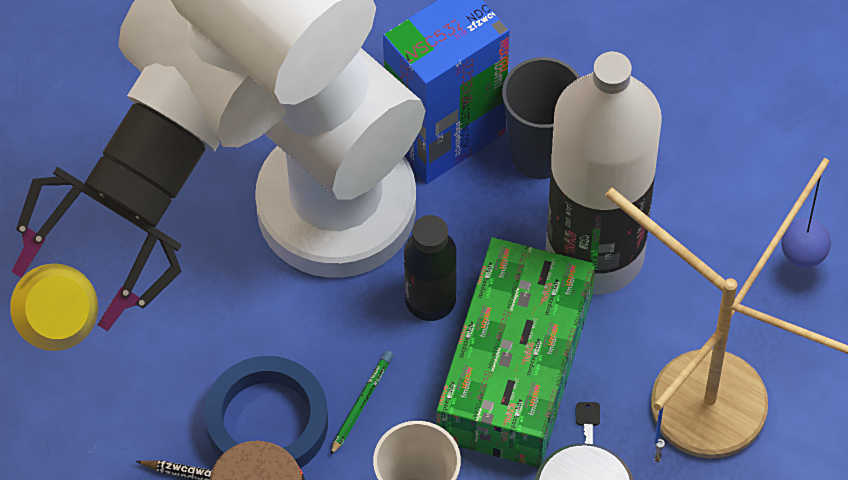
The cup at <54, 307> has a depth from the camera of 8.1 feet.
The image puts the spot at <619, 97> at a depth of 8.3 feet.
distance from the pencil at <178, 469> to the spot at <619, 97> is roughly 1.6 feet
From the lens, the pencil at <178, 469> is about 8.8 feet away.
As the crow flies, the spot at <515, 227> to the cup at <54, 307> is 1.7 feet.
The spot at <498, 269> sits 8.9 feet from the camera.
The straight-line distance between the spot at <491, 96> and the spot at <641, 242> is 0.6 feet.
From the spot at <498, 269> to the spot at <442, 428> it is 0.6 feet.
